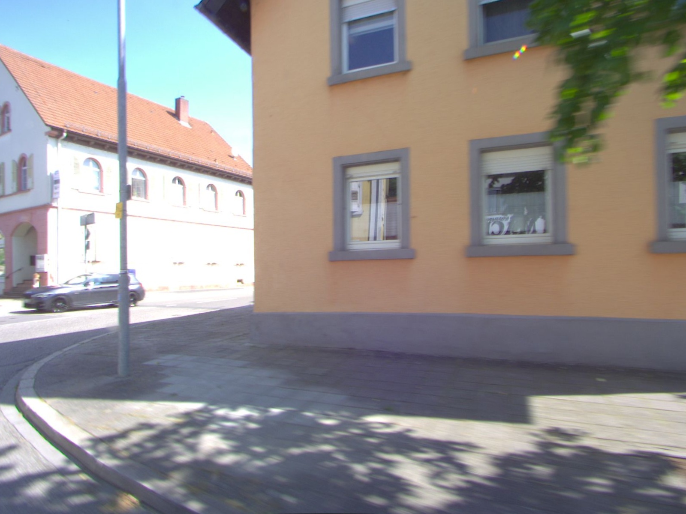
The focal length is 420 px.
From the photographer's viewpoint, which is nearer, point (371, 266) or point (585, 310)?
point (585, 310)

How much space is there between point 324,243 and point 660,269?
4.61 m

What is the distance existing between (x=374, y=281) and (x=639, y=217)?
362 cm

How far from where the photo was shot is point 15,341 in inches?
330

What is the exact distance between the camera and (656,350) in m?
5.48

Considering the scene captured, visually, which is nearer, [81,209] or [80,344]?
[80,344]

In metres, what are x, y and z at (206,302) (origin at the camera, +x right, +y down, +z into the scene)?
(-6.30, 2.01, 19.09)

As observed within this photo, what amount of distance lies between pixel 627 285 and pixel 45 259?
2415 cm

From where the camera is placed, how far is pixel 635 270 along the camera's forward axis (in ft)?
18.5

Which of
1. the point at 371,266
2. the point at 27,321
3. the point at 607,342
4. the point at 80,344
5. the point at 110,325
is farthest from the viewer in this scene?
the point at 27,321

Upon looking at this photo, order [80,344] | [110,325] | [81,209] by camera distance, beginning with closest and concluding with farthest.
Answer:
[80,344] → [110,325] → [81,209]

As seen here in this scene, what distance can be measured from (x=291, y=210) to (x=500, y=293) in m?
3.57

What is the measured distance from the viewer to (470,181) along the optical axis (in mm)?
6329

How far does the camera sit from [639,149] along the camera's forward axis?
5.64m

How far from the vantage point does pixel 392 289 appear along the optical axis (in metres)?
6.64

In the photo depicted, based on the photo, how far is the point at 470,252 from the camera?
6.22 meters

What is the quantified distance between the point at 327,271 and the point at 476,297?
7.76 feet

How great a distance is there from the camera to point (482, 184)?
6.29m

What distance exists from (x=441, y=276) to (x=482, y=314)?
0.78 meters

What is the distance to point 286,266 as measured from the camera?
7243 mm

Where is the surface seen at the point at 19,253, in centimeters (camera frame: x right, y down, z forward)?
(-1846, -18, 2323)

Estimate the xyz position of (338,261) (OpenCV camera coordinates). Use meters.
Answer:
(-0.09, 0.07, 6.92)

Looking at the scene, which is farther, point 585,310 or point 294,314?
point 294,314
